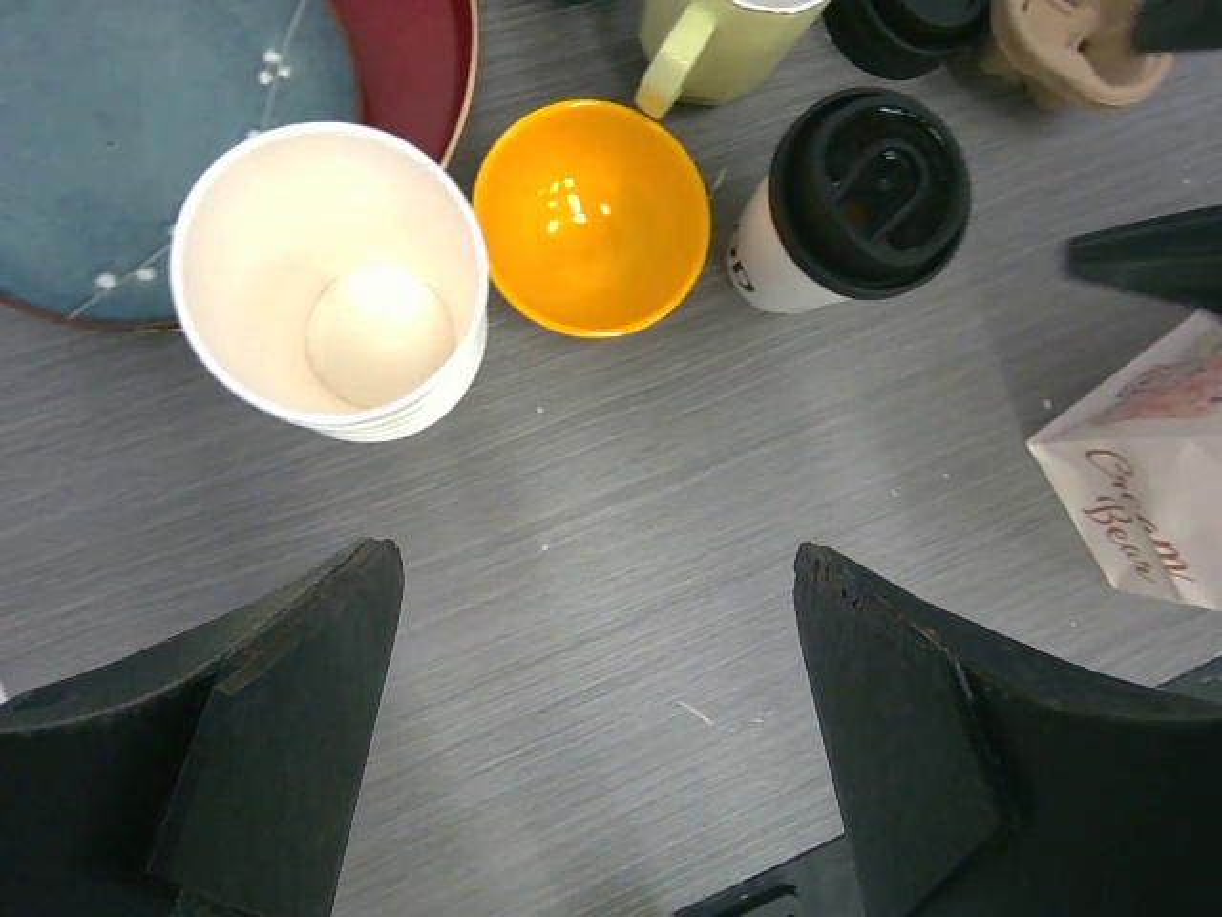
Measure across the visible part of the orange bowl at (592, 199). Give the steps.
Real size ≈ 11.1 cm
Edge pixels: (565, 101), (623, 332)
Size in pixels = √((623 - 565)² + (332 - 101)²) = 238 px
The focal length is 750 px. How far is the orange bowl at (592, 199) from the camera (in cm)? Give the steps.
Distance from the camera = focal length × real size / size in pixels = 750 × 11.1 / 238 = 35.0 cm
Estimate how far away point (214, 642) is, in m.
0.090
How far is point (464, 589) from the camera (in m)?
0.395
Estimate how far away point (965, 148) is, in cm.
44.4
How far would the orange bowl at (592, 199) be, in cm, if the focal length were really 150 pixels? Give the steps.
Distance from the camera = focal length × real size / size in pixels = 150 × 11.1 / 238 = 7.0 cm
